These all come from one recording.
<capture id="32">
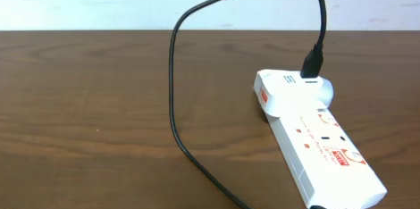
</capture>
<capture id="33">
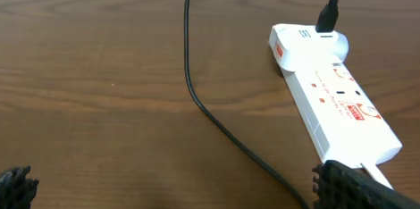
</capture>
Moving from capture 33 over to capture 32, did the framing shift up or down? up
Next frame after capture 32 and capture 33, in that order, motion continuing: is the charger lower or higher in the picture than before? higher
